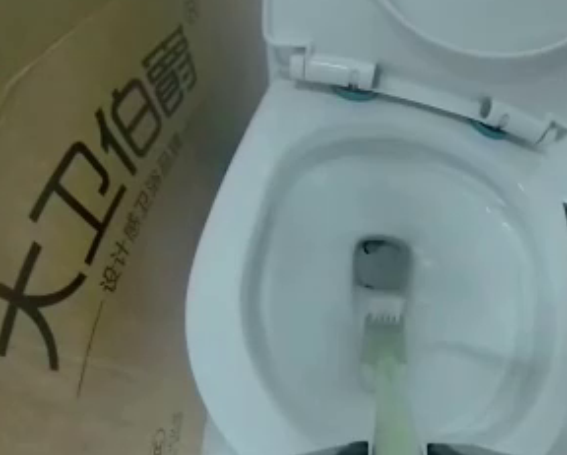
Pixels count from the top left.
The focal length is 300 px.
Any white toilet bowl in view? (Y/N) Y.
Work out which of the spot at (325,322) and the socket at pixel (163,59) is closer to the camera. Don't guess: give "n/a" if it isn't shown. n/a
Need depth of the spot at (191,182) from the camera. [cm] Approximately 41.1 centimeters.
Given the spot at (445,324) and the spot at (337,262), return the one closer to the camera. The spot at (445,324).
